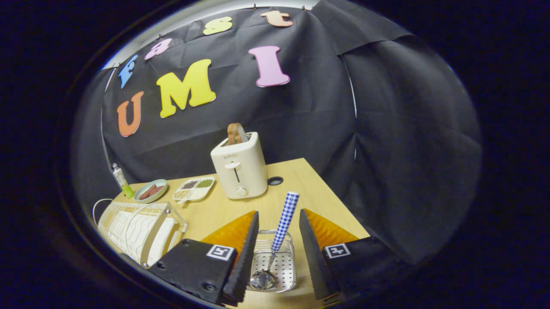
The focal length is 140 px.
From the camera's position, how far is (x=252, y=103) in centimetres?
58.2

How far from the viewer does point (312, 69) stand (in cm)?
54.4

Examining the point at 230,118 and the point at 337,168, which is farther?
the point at 337,168

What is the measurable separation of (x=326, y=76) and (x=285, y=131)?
407 millimetres

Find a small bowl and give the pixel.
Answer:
(150,192)

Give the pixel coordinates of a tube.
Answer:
(121, 180)

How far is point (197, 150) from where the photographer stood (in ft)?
2.019

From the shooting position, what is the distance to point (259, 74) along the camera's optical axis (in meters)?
0.532

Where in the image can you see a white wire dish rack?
[129, 225]

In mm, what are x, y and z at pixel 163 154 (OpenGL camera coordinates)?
(-655, 23, -582)

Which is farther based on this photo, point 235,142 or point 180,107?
point 180,107

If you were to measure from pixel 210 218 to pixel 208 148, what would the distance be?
17.11 inches

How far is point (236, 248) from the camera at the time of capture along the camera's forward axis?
72mm

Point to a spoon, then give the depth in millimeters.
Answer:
(283, 222), 118 millimeters

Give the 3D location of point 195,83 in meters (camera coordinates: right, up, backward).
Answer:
(-0.415, 0.426, -0.494)

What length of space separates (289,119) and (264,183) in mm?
404

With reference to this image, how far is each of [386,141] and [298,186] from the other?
0.467 m

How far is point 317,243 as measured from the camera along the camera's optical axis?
0.261 ft

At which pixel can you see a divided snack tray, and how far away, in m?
(194, 189), 0.419 m

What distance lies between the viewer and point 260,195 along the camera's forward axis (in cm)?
37.4

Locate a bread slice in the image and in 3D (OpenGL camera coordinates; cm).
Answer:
(236, 133), at (-12.1, 8.0, -37.4)

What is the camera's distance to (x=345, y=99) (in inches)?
24.05
